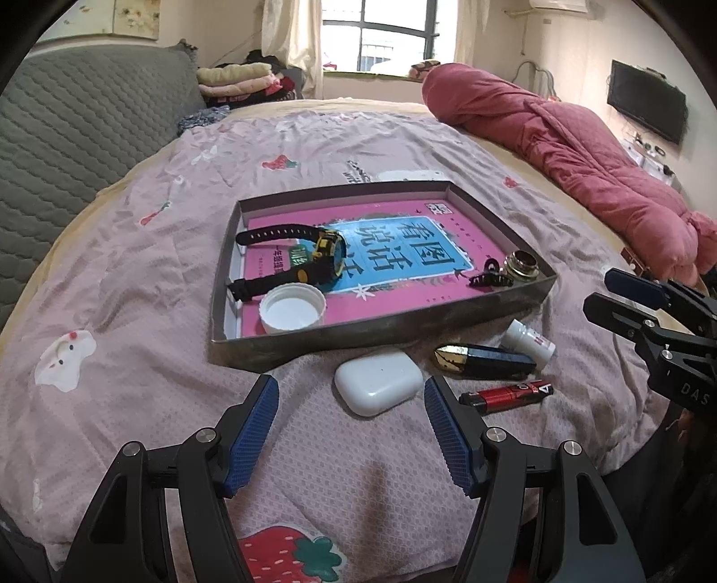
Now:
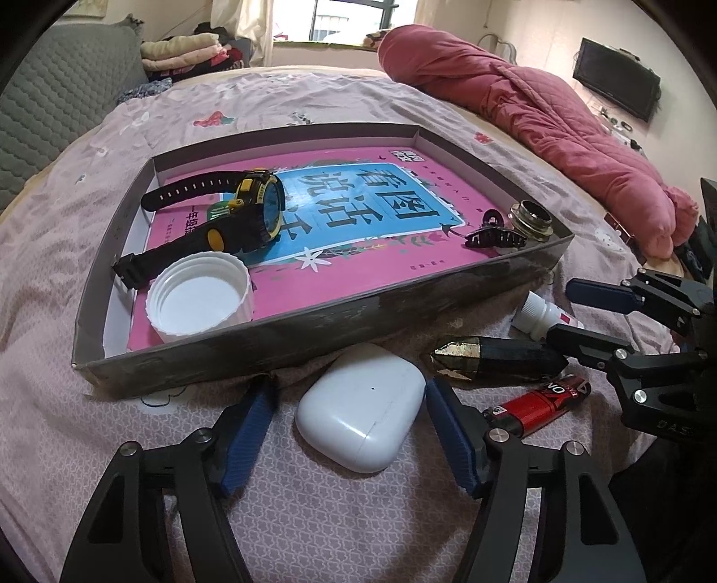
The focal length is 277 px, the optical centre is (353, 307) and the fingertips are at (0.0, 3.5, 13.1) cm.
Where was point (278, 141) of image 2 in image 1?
[337, 195]
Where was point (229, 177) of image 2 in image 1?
[305, 229]
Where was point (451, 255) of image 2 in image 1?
[457, 292]
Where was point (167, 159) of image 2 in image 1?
[250, 204]
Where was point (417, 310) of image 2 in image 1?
[428, 327]
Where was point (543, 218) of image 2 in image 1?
[530, 264]
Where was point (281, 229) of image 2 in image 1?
[343, 270]
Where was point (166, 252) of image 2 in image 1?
[268, 280]
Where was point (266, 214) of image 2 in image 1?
[335, 262]
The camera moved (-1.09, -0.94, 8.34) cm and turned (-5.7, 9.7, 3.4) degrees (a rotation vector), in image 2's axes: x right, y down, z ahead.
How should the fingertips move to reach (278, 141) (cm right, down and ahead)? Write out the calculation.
Same point in image 1: (337, 195)
Lens distortion: too large to triangulate
Depth by eye ≈ 23.2 cm
Right of the camera ≈ -7.5 cm
Down from the camera ≈ -16.5 cm
From the fingertips = (right, down, depth) - fingertips = (-7.5, -16.5, 23.2) - (0.0, 3.5, 13.1) = (-7.5, -20.0, 10.1) cm
Would closing now pinch that exact spot? no
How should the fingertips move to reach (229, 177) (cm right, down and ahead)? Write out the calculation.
Same point in image 1: (305, 229)
Lens distortion: too large to triangulate
Depth by eye ≈ 16.1 cm
Right of the camera ≈ -8.5 cm
Down from the camera ≈ -8.9 cm
From the fingertips = (right, down, depth) - fingertips = (-8.5, -8.9, 16.1) - (0.0, 3.5, 13.1) = (-8.5, -12.4, 3.0) cm
Would closing now pinch that exact spot? no
